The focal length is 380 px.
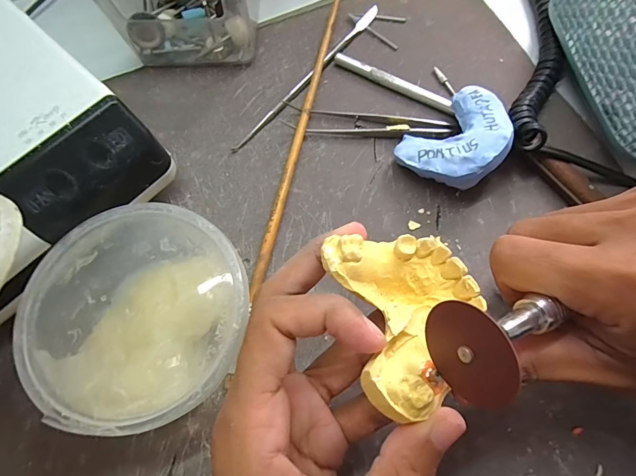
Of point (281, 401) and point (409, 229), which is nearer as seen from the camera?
point (281, 401)

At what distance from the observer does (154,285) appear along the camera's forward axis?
0.203 meters

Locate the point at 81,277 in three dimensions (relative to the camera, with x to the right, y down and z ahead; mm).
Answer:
(-114, 19, 187)

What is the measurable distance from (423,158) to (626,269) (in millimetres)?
127

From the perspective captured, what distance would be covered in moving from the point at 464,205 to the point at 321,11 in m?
0.188

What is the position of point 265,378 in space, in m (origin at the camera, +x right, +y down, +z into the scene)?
(-0.017, 0.047, 0.130)

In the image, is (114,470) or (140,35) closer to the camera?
(114,470)

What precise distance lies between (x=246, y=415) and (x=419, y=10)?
30.5 centimetres

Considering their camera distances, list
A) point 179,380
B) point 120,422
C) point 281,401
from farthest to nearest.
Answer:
point 179,380 → point 120,422 → point 281,401

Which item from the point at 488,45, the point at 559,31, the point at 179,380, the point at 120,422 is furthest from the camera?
the point at 488,45

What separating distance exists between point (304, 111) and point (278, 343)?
0.558ft

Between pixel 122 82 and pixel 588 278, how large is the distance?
299 mm

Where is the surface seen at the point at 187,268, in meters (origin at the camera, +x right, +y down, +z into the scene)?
(-0.071, 0.017, 0.209)

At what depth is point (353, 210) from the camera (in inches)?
9.40

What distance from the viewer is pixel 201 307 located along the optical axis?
20.2 centimetres

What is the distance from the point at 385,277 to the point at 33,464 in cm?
19.8

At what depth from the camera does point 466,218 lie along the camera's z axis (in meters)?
0.237

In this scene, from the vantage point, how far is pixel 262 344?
131mm

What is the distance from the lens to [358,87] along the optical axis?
0.887ft

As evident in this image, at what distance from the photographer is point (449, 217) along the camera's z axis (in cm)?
23.6

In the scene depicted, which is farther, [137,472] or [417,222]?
[417,222]

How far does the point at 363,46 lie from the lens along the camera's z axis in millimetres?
281

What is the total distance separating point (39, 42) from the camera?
0.201 metres
